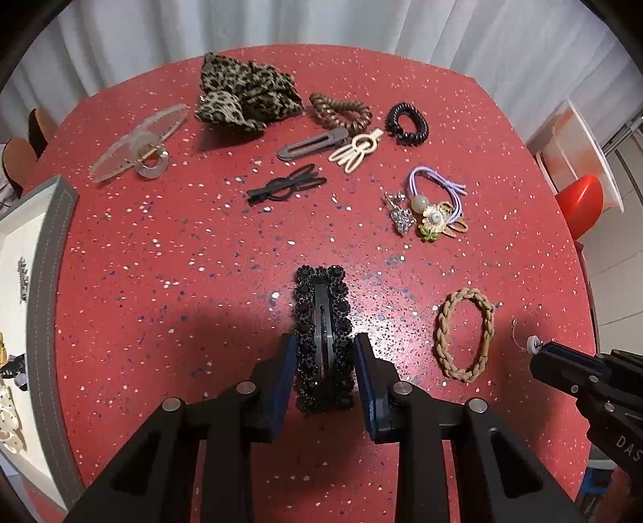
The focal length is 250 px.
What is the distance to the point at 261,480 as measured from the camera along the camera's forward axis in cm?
9.7

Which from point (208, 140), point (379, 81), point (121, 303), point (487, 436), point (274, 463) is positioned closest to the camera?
point (487, 436)

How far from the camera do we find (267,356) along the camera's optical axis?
0.410 ft

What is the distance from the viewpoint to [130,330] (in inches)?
4.70

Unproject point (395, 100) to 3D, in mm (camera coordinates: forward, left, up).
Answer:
(227, -80, 178)

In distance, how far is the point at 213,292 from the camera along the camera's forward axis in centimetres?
13.5

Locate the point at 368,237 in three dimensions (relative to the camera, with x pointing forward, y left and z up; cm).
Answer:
(15.8, -3.0, 1.5)

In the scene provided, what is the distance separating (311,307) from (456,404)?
0.276ft

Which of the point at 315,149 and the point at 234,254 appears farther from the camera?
the point at 315,149

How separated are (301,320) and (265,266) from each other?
1.57 inches

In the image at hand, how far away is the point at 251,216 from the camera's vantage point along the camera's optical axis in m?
0.155

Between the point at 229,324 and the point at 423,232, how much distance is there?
0.438 feet

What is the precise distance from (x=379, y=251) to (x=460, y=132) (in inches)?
7.76

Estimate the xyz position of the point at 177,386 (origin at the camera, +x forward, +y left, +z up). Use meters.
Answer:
(0.112, 0.082, -0.069)

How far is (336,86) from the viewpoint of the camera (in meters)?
0.225

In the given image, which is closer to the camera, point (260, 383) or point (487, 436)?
point (487, 436)

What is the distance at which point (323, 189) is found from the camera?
0.550 ft

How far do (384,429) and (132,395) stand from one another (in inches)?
5.74

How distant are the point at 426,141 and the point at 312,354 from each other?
0.209 meters

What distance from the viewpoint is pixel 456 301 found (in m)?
0.143

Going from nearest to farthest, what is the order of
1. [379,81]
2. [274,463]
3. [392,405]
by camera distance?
[392,405] → [274,463] → [379,81]

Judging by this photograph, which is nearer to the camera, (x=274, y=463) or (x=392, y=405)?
(x=392, y=405)

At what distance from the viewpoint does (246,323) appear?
13.1cm
